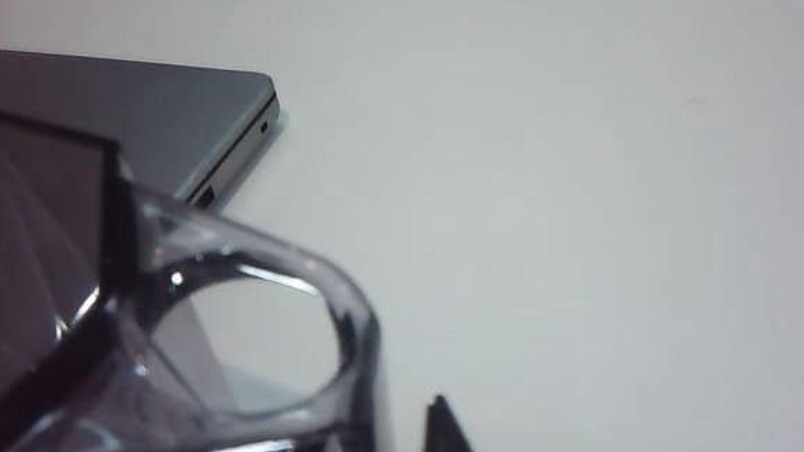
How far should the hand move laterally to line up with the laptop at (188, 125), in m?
Left 0.090 m

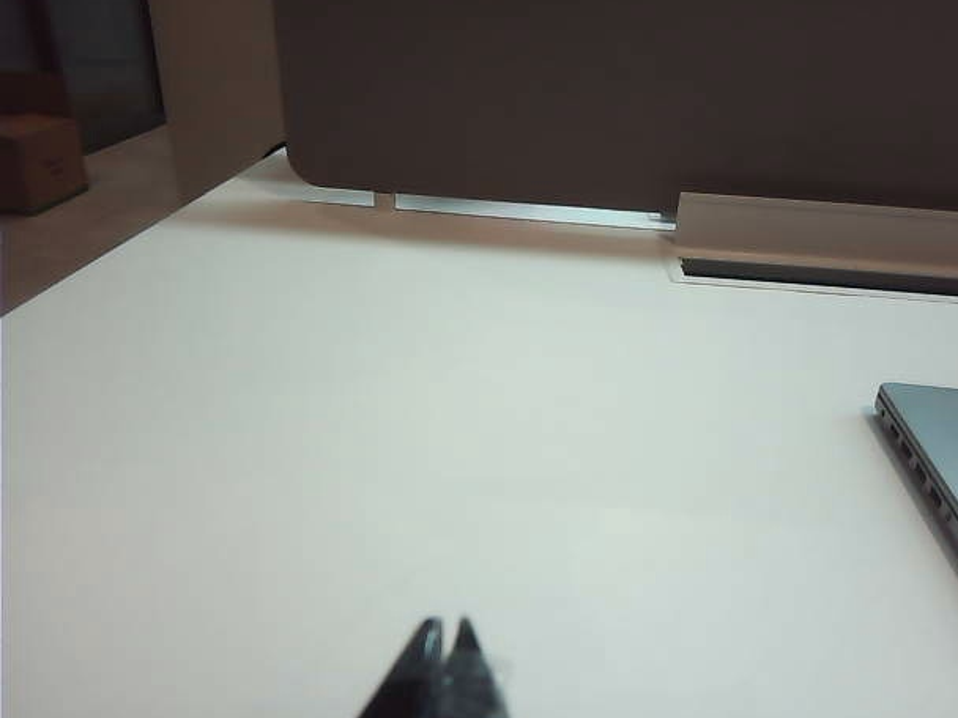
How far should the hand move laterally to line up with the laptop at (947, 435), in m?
Right 0.251 m

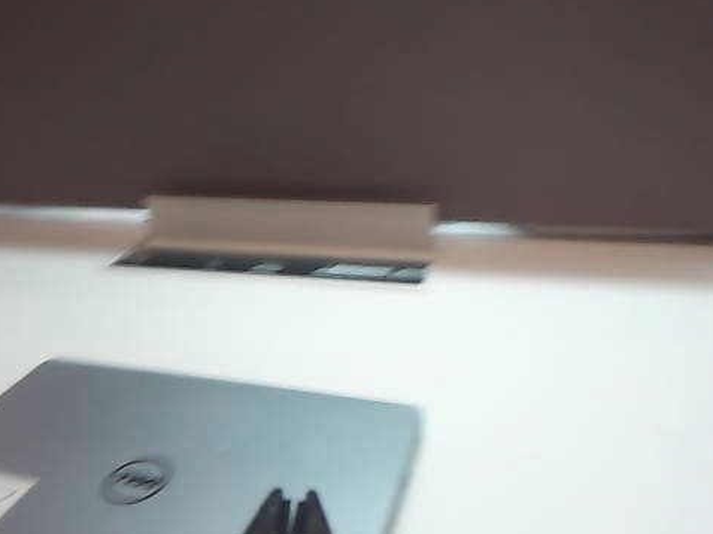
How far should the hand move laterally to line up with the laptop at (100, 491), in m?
Left 0.157 m

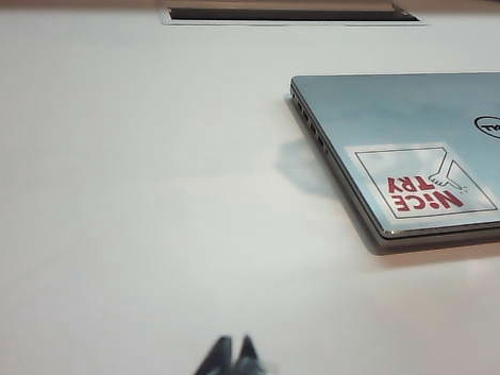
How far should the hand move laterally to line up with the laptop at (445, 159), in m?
Right 0.134 m

